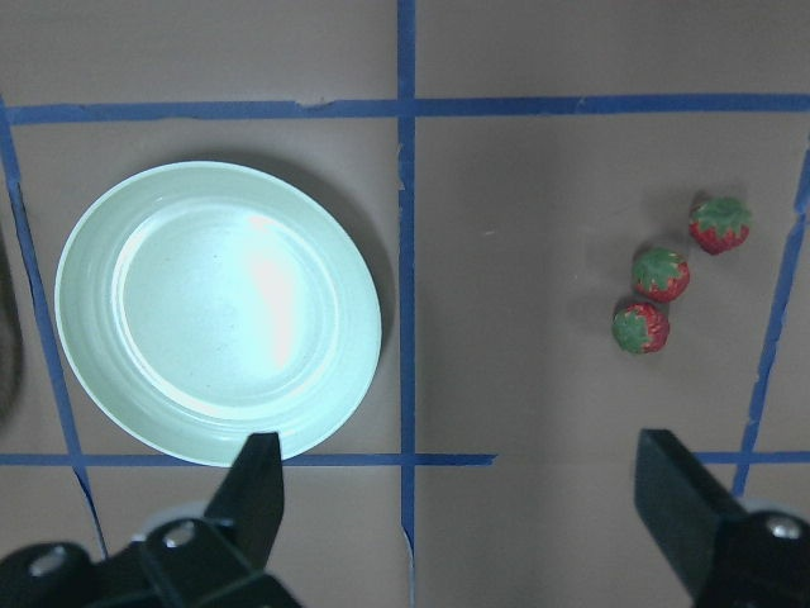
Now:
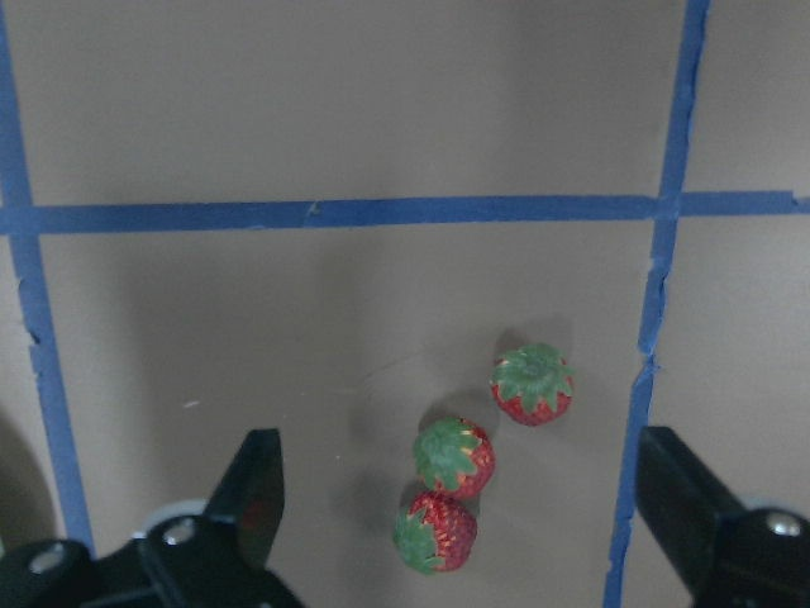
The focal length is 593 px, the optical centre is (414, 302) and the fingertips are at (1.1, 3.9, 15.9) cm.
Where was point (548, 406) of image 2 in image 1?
[734, 233]
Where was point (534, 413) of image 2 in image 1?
[723, 239]
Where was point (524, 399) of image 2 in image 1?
[717, 229]
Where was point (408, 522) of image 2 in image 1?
[626, 316]
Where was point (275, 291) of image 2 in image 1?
[550, 158]
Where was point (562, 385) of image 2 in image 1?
[744, 221]
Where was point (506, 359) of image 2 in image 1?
[703, 205]
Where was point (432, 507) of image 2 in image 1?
[642, 309]
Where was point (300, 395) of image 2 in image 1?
[557, 231]
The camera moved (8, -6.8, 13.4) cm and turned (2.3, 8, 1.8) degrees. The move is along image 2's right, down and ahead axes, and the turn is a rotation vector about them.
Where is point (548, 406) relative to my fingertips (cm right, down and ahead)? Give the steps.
Same point in image 1: (734, 233)
Lens distortion: small
Without the rotation = (734, 233) rotated by (-2.3, -8, -1.8) degrees = (631, 252)
Disparity in y = 252 − 406 = -154 px
Pixels from centre = 252 − 302 = -50 px
Depth = (focal length × move down − pixels from centre × move ahead) ÷ disparity = (593 × (-6.8) − (-50) × 13.4) ÷ (-154) = (-4032.4 − (-670)) ÷ (-154) = -3362.4 ÷ (-154) = 21.8 cm
Right of the camera = (x − centre x) × depth ÷ focal length = (548 − 414) × 21.8 ÷ 593 = 4.9 cm
Down from the camera = (y − centre y) × depth ÷ focal length = (406 − 302) × 21.8 ÷ 593 = 3.8 cm
Offset = (right, down, depth) − fingertips = (4.9, 3.8, 21.8) − (1.1, 3.9, 15.9) = (3.8, -0.1, 5.9) cm
Between the fingers? no
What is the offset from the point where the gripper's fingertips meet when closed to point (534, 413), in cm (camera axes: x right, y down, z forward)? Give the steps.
Same point in image 1: (723, 239)
Lens distortion: small
Without the rotation = (723, 239) rotated by (-2.3, -8, -1.8) degrees = (622, 258)
Disparity in y = 258 − 413 = -155 px
Pixels from centre = 258 − 302 = -44 px
Depth = (focal length × move down − pixels from centre × move ahead) ÷ disparity = (593 × (-6.8) − (-44) × 13.4) ÷ (-155) = (-4032.4 − (-589.6)) ÷ (-155) = -3442.8 ÷ (-155) = 22.2 cm
Right of the camera = (x − centre x) × depth ÷ focal length = (534 − 414) × 22.2 ÷ 593 = 4.5 cm
Down from the camera = (y − centre y) × depth ÷ focal length = (413 − 302) × 22.2 ÷ 593 = 4.2 cm
Offset = (right, down, depth) − fingertips = (4.5, 4.2, 22.2) − (1.1, 3.9, 15.9) = (3.4, 0.3, 6.3) cm
Between the fingers? no
